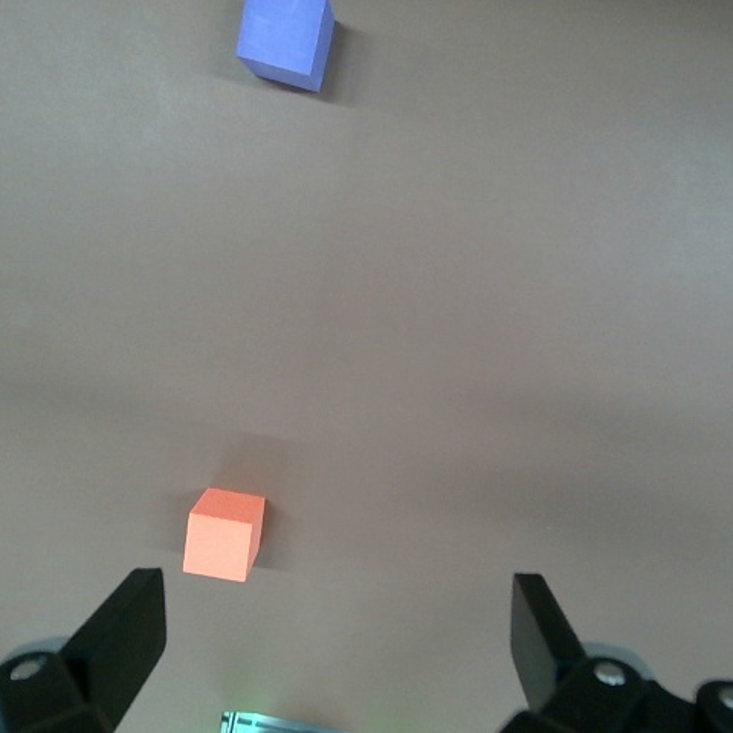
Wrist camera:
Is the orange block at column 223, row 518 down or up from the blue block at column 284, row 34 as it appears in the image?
down
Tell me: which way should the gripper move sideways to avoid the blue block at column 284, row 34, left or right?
right
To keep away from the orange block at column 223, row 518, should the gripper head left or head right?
right
